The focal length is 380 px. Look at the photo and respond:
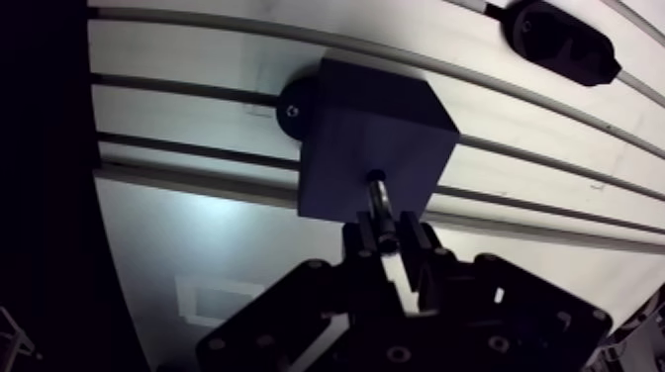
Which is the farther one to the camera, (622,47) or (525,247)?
(525,247)

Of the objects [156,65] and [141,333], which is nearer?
[156,65]

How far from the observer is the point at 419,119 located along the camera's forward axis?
19.2cm

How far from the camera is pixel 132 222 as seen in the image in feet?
0.992

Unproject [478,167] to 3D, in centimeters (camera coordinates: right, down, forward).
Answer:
(13.1, -1.8, 29.1)

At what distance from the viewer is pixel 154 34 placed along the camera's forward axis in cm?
21.8

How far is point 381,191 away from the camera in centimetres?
19.3

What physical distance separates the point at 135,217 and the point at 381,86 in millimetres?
228

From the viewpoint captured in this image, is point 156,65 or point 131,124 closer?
point 156,65

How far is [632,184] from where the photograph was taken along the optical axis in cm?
31.4

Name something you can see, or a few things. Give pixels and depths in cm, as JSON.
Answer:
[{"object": "slotted table", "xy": [198, 60], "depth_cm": 23.2}, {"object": "dark blue block", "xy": [371, 129], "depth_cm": 18.8}]

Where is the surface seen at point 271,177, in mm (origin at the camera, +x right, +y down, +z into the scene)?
(-36, -10, 294)

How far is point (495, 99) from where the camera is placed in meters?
0.253

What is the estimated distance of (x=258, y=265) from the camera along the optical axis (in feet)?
1.122

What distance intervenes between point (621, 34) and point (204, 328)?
516 mm

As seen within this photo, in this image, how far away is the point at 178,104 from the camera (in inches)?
9.90

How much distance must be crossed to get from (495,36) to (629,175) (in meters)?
0.237
